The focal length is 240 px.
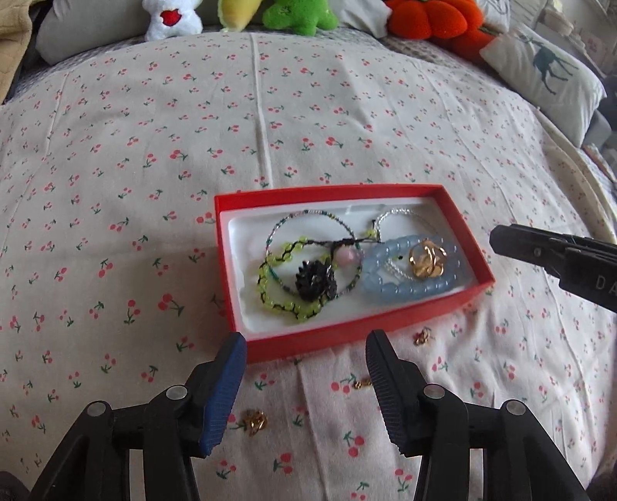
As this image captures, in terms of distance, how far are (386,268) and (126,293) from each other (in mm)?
186

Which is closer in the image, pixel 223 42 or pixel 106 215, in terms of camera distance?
pixel 106 215

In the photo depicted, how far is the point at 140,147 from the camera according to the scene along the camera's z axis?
24.2cm

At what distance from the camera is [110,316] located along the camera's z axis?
16.1 centimetres

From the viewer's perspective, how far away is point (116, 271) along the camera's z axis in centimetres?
17.8

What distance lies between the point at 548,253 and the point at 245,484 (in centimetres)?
22.2

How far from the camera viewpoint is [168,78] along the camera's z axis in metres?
0.285

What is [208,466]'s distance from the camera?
13.1 cm

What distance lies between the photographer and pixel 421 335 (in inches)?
7.90

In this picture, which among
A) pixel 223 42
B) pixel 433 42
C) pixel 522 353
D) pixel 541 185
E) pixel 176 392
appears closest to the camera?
pixel 176 392

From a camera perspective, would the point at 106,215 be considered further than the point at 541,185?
No

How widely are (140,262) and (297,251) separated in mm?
120

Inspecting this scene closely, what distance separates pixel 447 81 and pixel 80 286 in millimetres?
634

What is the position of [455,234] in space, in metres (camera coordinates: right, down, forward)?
(0.119, -0.020, 0.207)

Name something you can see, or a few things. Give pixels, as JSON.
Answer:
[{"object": "red box", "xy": [301, 345]}, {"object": "blue bead bracelet", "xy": [401, 287]}]

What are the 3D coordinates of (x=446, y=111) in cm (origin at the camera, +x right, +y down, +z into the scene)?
(22.8, -24.6, 38.0)

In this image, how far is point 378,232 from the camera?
200 millimetres

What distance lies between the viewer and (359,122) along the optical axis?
1.037 ft
